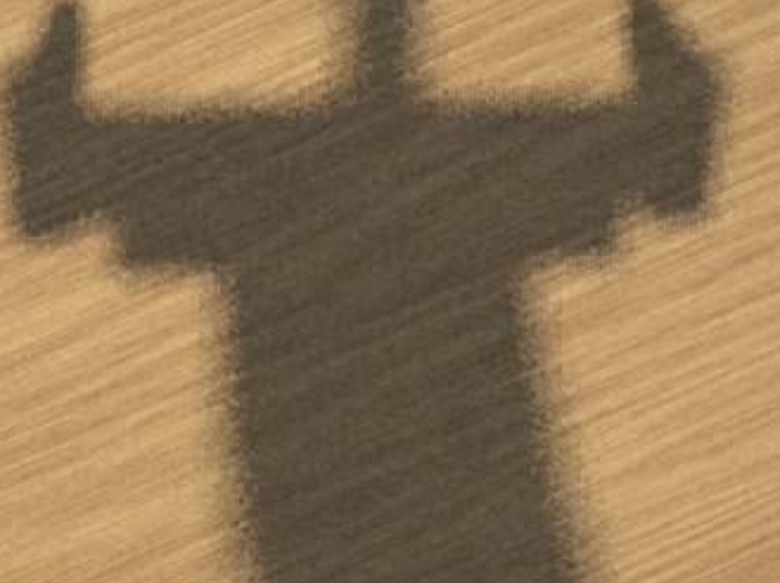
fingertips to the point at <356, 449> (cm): 18.7
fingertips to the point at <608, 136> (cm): 18.5
